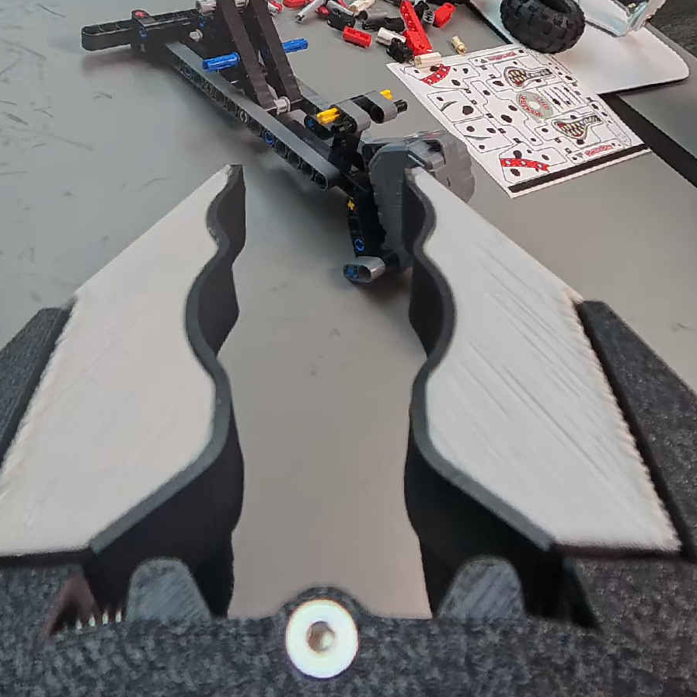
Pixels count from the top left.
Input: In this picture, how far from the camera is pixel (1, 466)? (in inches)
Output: 2.8 inches
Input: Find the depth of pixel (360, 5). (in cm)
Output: 34.1 centimetres
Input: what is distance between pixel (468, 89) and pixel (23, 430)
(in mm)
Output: 328 millimetres
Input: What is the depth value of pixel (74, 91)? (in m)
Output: 0.242 metres
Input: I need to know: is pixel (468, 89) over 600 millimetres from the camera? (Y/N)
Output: N
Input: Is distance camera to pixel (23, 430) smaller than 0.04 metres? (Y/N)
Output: N
